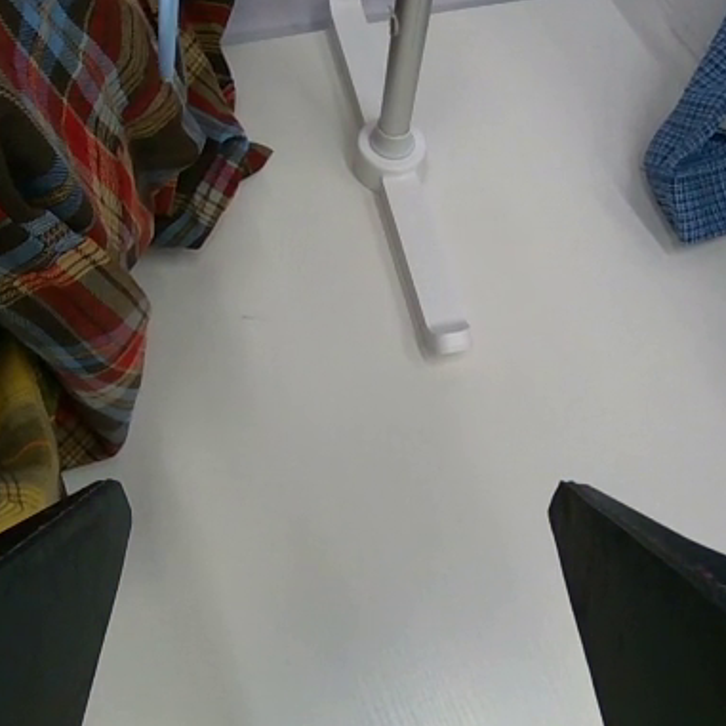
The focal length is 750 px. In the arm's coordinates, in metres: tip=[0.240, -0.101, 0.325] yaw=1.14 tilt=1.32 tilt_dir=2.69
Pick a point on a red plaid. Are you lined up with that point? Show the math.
Red plaid: at (44, 149)
Spot straight below the gripper: (291, 675)
Error right in the image ≈ -0.086 m
Error up in the image ≈ 0.111 m
Image right, in the arm's axes = (cos(yaw), sin(yaw)) = (cos(1.14), sin(1.14)) = (0.418, 0.909)
Image up, in the arm's axes = (-sin(yaw), cos(yaw)) = (-0.909, 0.418)
Move = error right × image right + error up × image up = -0.086 × (0.418, 0.909) + 0.111 × (-0.909, 0.418) = (-0.137, -0.032) m
New position = tip + move = (0.240, -0.101) + (-0.137, -0.032) = (0.103, -0.133) m
Distance to move = √((-0.137)² + (-0.032)²) = 0.141 m
Lined up (within 0.02 m)? 0.141 ≥ 0.02, so no
